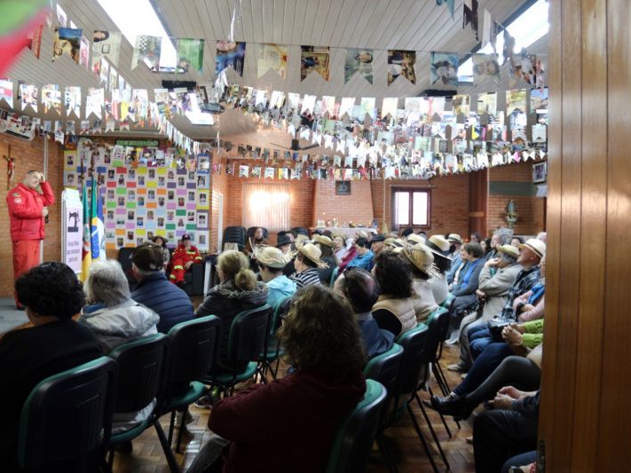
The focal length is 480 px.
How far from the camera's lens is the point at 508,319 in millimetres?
3812

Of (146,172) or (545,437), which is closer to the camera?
(545,437)

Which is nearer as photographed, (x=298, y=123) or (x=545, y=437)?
(x=545, y=437)

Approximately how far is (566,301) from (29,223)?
6.33m

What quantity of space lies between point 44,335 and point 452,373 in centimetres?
375

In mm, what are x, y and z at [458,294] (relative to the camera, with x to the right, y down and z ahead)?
(1681, 678, 5600)

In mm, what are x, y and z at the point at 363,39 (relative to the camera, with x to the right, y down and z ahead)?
(482, -1976, 4802)

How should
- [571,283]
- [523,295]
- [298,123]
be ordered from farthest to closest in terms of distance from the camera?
[298,123] > [523,295] > [571,283]

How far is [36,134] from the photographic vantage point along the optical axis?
9.07 metres

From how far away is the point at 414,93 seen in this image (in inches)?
261

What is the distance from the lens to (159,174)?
1072cm

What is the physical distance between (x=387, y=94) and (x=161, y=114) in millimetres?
3259

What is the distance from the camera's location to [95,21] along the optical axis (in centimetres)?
444

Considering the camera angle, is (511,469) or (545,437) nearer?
(545,437)

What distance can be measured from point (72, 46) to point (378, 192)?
1178 centimetres

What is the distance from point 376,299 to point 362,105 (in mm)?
3279

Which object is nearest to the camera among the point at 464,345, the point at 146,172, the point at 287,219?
the point at 464,345

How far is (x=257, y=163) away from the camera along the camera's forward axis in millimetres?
13961

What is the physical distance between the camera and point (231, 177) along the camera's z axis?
552 inches

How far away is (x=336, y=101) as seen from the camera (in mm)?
6873

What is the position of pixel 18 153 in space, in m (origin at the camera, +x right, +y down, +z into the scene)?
(-5.17, -1.44, 8.49)

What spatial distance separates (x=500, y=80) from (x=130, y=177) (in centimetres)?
798

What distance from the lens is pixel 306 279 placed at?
454 centimetres
